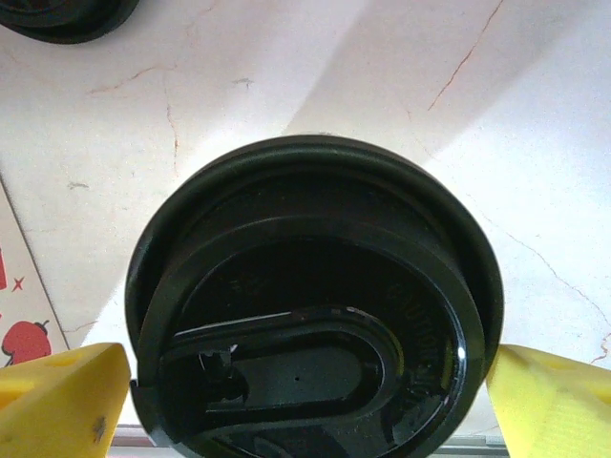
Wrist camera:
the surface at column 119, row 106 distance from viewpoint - 6.9 inches.
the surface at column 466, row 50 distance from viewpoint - 6.4 inches.
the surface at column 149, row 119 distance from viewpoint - 6.9 inches.
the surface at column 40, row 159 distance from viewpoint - 7.3 inches.
